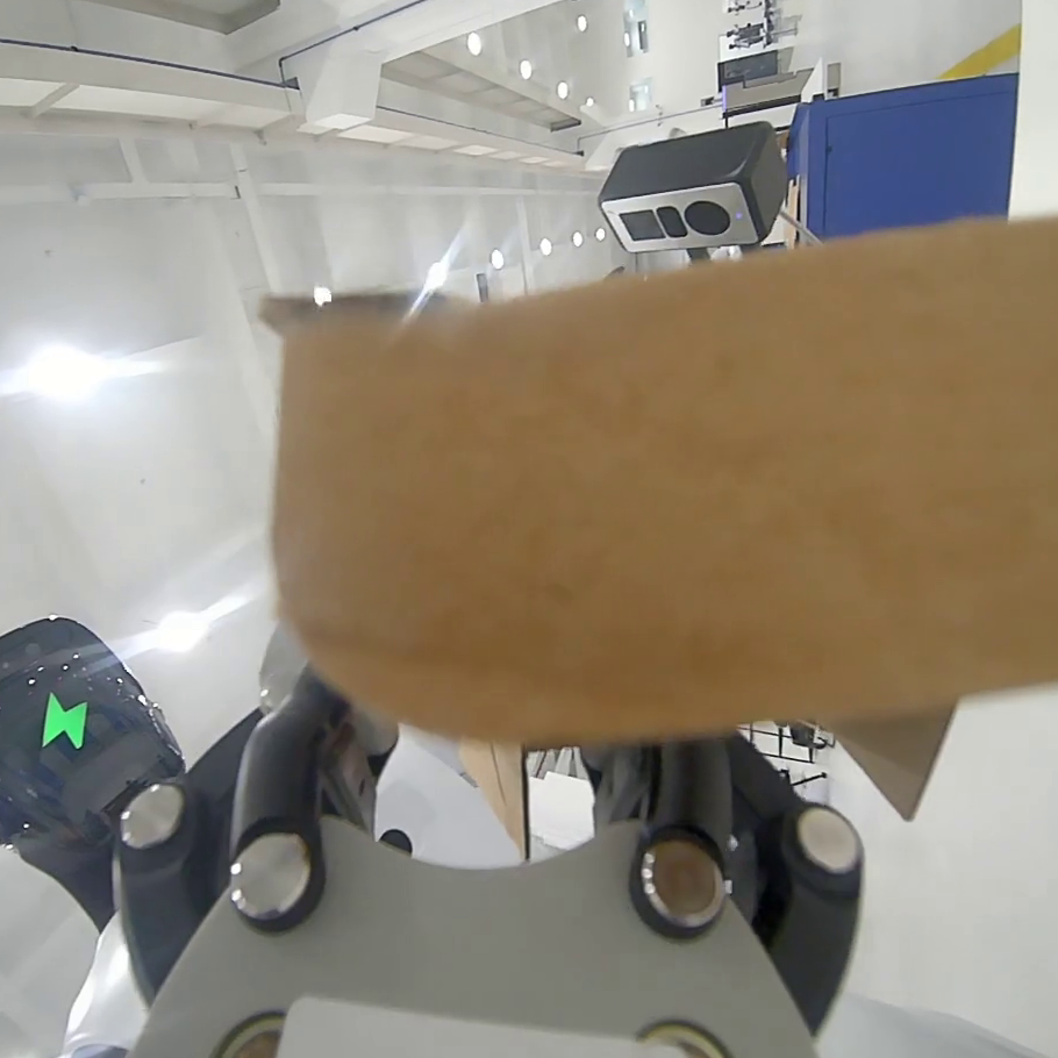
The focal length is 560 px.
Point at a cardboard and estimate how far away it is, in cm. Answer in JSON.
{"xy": [878, 476], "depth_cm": 6.1}
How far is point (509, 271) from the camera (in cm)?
668.5
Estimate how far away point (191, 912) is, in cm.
6.2
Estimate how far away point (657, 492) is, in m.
0.064
